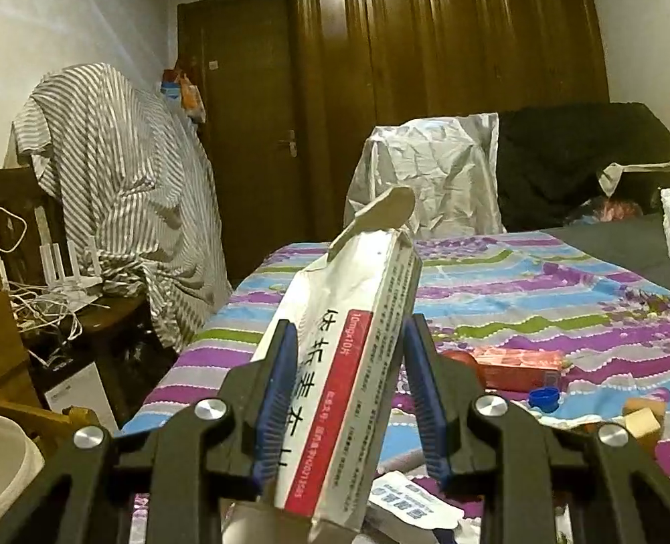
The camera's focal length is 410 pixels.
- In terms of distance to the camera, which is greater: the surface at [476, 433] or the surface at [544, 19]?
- the surface at [544, 19]
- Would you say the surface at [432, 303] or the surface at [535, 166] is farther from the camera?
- the surface at [535, 166]
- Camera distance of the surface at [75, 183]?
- around 1.27 metres
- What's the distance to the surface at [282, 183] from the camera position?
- around 2.72 metres
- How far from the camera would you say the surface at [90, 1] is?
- around 1.52 metres
